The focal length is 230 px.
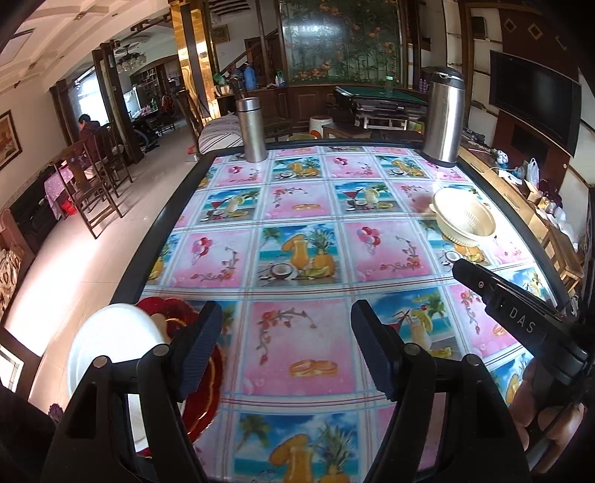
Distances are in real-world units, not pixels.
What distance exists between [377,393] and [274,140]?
264.7 cm

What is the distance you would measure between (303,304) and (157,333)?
184mm

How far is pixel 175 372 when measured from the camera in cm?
6.5

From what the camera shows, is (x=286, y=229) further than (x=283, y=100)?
No

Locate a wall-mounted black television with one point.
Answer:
(536, 97)

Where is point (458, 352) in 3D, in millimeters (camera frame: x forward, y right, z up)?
(203, 219, -138)

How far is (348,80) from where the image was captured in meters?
2.637

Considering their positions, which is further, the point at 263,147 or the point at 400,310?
the point at 263,147

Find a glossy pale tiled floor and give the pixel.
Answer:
[86,260]

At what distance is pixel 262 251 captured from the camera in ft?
1.217

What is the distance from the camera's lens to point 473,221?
0.354m

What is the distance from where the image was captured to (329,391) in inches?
8.08

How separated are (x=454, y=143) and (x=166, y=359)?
0.770 meters

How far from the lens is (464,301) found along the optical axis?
9.99 inches

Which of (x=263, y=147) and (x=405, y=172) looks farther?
(x=263, y=147)

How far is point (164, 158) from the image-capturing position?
319.7cm

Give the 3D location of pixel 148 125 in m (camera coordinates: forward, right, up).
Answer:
(4.009, -3.096, 2.678)

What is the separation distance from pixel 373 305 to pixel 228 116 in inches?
85.54

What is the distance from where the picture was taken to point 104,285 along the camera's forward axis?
135.1 centimetres
